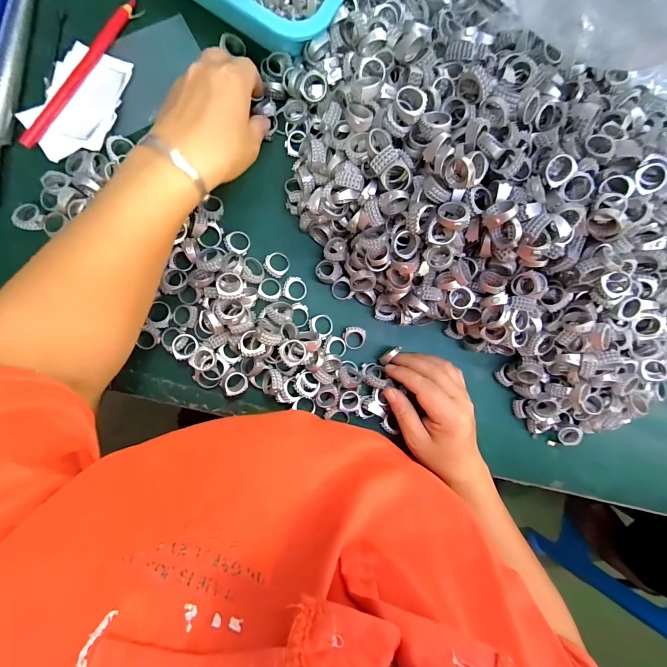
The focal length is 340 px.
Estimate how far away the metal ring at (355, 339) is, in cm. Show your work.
Edges: (342, 337), (366, 337)
True size ≈ 2.5 cm
Size in the image = 366 − 342 = 24 px
Depth = focal length × true size ÷ size in the image = 340 × 2.5 ÷ 24 = 35.4 cm
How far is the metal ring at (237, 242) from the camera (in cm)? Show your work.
Edges: (224, 243), (250, 243)
True size ≈ 2.6 cm
Size in the image = 250 − 224 = 26 px
Depth = focal length × true size ÷ size in the image = 340 × 2.6 ÷ 26 = 34.0 cm
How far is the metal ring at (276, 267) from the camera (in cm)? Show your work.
Edges: (263, 264), (289, 264)
True size ≈ 2.6 cm
Size in the image = 289 − 263 = 26 px
Depth = focal length × true size ÷ size in the image = 340 × 2.6 ÷ 26 = 34.0 cm
